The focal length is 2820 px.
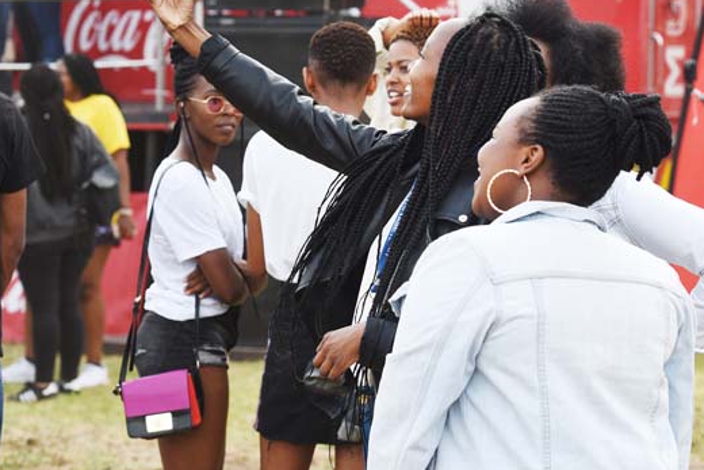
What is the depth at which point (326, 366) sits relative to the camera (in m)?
5.41

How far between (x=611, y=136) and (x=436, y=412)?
0.61 metres

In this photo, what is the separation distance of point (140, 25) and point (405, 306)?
19904mm

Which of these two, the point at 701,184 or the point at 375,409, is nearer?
the point at 375,409

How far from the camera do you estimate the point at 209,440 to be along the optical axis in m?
7.83

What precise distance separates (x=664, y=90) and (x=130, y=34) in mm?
7072

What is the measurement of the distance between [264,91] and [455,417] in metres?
1.54

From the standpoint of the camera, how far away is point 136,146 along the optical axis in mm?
22939

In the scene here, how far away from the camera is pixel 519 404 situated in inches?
173

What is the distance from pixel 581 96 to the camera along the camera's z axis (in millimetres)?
4707

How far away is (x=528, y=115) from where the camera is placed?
467 centimetres

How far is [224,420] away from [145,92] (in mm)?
16063

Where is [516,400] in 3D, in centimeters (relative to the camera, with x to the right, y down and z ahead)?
(26, 26, 439)

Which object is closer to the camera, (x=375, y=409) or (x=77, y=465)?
(x=375, y=409)

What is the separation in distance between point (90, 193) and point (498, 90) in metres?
11.0

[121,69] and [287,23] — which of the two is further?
[121,69]

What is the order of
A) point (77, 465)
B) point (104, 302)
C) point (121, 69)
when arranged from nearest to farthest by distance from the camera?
point (77, 465)
point (104, 302)
point (121, 69)

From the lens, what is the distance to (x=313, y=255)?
19.3ft

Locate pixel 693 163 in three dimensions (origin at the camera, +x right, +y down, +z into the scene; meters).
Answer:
(1.80, -0.38, 14.85)

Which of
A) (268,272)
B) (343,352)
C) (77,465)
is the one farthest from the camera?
(77,465)

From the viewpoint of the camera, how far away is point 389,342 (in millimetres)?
5314

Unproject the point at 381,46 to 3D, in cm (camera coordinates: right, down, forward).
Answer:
(9, -56, 833)

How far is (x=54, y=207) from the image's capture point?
623 inches
